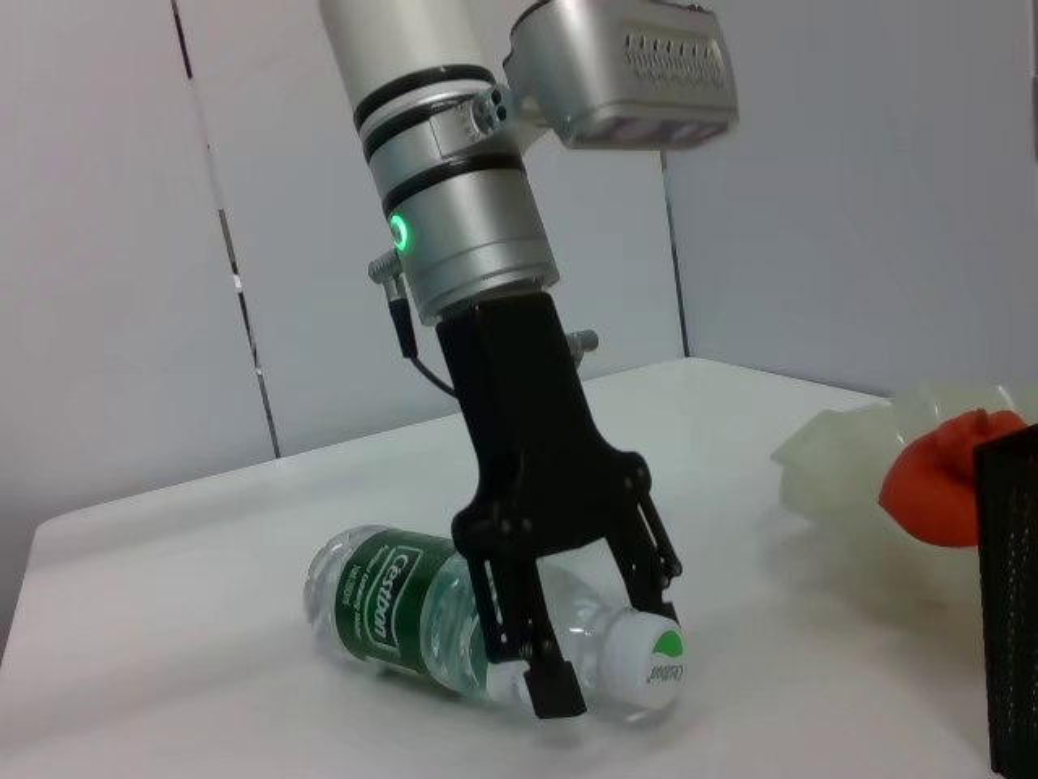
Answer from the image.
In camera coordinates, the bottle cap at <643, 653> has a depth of 34.8 cm.
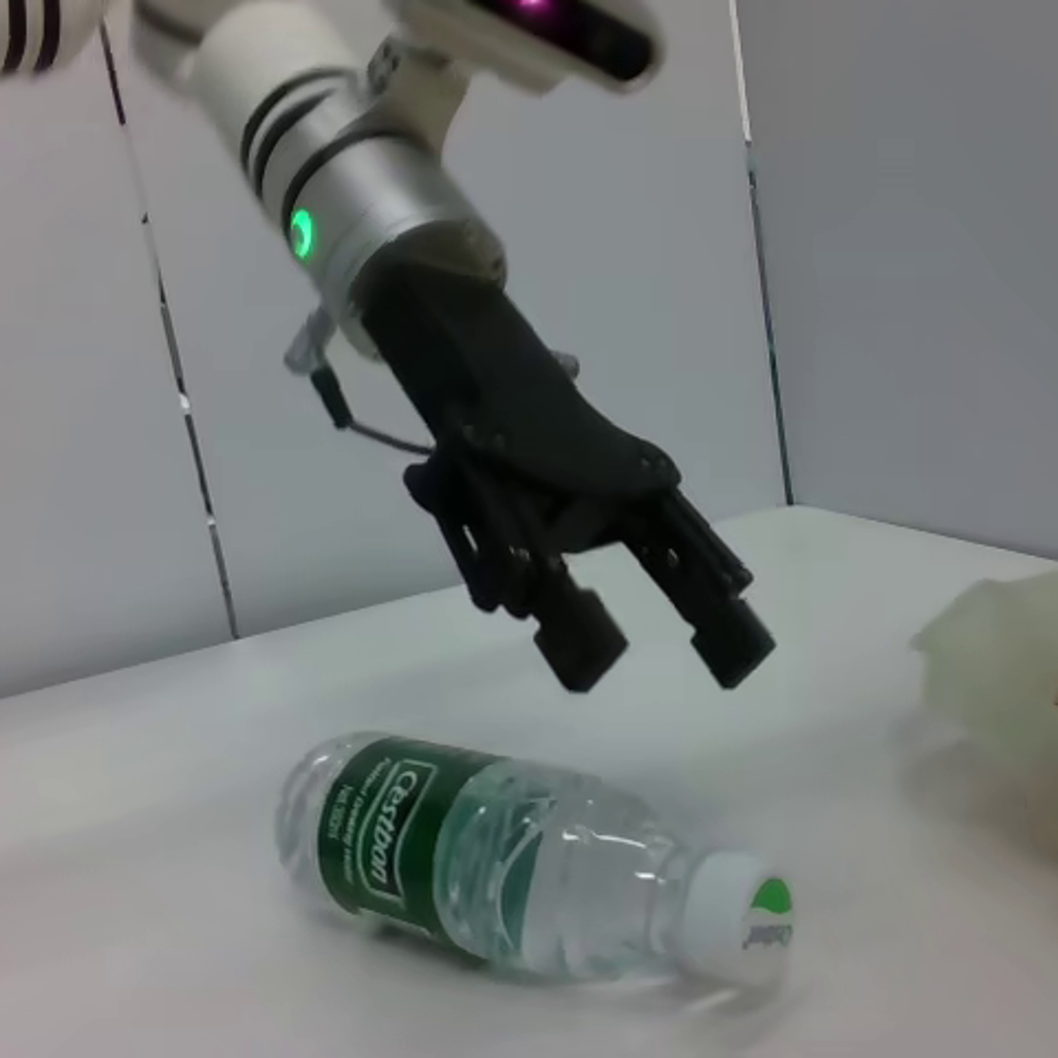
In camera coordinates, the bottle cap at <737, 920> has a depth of 34.7 cm.
